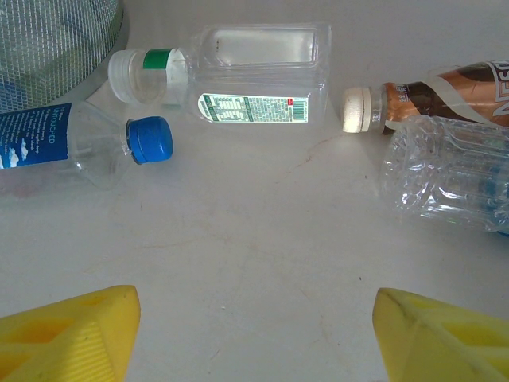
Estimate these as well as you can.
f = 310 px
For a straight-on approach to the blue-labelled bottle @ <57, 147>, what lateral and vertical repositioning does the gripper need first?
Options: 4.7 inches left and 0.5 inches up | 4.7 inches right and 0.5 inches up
4.7 inches left and 0.5 inches up
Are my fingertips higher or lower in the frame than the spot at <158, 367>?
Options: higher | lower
higher
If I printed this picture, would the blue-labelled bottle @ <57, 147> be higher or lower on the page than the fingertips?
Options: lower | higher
higher
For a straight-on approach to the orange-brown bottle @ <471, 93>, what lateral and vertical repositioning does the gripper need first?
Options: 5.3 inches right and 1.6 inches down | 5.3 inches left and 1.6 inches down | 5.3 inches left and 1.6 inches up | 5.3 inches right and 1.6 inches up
5.3 inches right and 1.6 inches up
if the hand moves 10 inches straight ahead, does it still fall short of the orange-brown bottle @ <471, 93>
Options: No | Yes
No
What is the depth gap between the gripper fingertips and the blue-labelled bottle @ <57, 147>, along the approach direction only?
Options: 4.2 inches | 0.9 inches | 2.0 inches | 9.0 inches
4.2 inches
